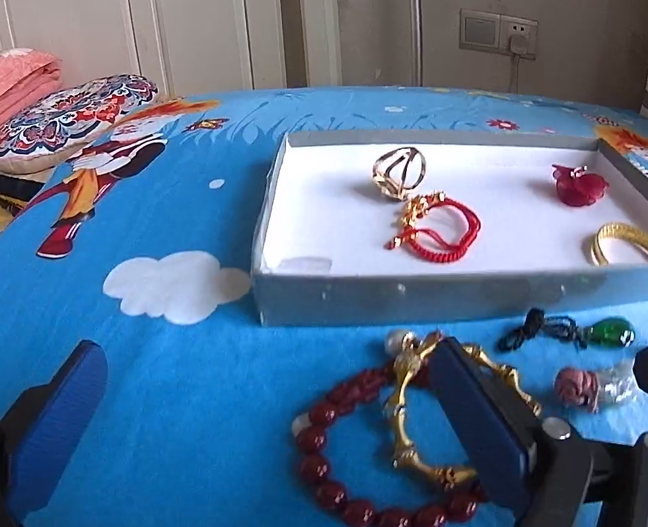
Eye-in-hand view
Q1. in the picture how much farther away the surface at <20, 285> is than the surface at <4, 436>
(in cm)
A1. about 15.4 cm

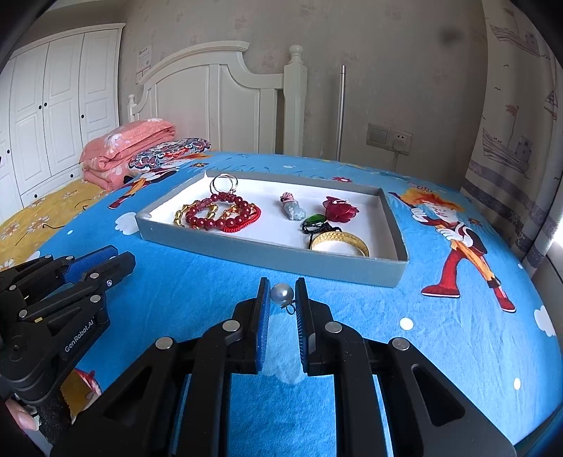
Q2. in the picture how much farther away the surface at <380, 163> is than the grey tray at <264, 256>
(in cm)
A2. about 56.6 cm

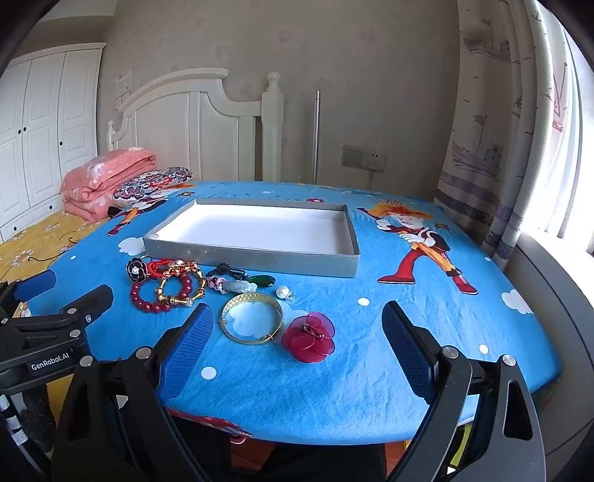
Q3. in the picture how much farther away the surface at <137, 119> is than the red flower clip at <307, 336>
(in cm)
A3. about 88.6 cm

